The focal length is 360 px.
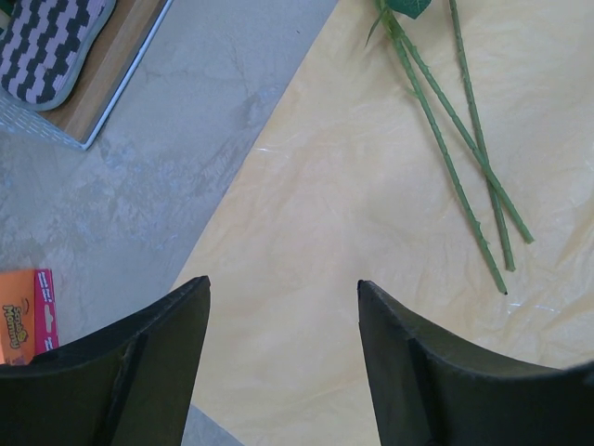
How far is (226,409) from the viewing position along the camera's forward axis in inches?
13.17

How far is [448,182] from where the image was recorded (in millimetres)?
301

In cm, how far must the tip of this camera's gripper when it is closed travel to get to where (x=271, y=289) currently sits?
18.1

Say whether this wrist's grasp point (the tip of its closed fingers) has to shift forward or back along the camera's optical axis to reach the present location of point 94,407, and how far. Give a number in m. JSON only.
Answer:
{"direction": "back", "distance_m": 0.084}

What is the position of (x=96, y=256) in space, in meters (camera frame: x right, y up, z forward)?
(-0.202, -0.030, 0.352)

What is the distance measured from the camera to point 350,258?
315 mm

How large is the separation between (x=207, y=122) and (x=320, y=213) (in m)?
0.135

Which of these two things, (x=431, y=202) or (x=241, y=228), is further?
(x=241, y=228)

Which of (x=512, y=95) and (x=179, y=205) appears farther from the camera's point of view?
(x=179, y=205)

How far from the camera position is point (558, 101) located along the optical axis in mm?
287

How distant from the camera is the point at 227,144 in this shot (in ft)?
1.084

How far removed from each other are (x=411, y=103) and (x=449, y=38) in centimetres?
6.1

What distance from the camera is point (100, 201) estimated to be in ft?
1.150

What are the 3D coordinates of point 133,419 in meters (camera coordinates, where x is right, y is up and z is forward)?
(-0.038, -0.043, 0.080)

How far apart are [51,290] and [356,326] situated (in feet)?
0.995

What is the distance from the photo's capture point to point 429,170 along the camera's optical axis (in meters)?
0.303

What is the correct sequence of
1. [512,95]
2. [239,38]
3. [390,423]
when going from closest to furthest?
[390,423] → [512,95] → [239,38]

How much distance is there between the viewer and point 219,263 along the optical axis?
1.089ft

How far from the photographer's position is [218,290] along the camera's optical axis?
33.2 centimetres

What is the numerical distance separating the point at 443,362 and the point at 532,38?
1.068 ft

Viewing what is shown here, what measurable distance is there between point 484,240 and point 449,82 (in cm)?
13.4

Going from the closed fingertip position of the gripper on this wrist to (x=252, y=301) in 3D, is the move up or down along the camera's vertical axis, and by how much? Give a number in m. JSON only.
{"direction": "down", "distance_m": 0.044}

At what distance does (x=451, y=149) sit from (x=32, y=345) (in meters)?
0.436

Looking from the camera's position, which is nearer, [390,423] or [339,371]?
[390,423]

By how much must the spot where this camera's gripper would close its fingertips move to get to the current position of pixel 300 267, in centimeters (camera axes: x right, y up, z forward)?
(0.6, -1.2, 17.3)

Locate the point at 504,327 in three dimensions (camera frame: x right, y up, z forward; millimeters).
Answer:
(168, -84, 299)

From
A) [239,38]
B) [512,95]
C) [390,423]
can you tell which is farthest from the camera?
[239,38]
